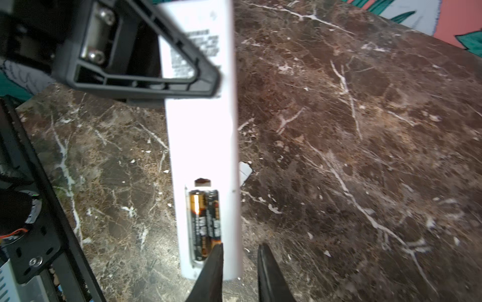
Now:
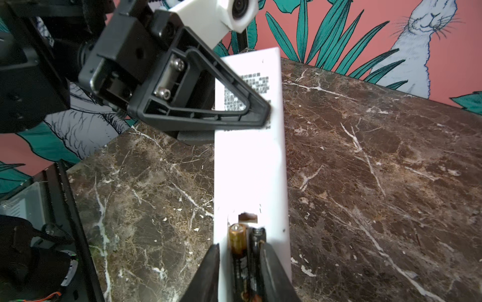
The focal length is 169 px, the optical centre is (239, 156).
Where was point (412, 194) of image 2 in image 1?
[388, 139]
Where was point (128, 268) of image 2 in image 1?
[96, 207]
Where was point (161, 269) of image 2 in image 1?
[130, 208]
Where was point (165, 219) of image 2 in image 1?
[133, 161]
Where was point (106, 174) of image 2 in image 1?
[64, 113]
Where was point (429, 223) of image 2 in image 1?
[397, 167]
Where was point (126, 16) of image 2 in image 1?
moved
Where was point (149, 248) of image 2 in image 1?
[117, 189]
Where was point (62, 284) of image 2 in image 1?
[26, 221]
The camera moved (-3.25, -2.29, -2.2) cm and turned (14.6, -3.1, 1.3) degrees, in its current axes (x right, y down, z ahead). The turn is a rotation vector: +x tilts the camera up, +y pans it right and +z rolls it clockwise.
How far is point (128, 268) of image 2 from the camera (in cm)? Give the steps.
Match in image 1: (96, 207)
Lens distortion: small, but non-square pixels can throw off triangulation
Depth: about 28.9 cm
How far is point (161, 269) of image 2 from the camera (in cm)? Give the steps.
Match in image 1: (130, 208)
Lens distortion: small, but non-square pixels can throw off triangulation
Depth: about 27.9 cm
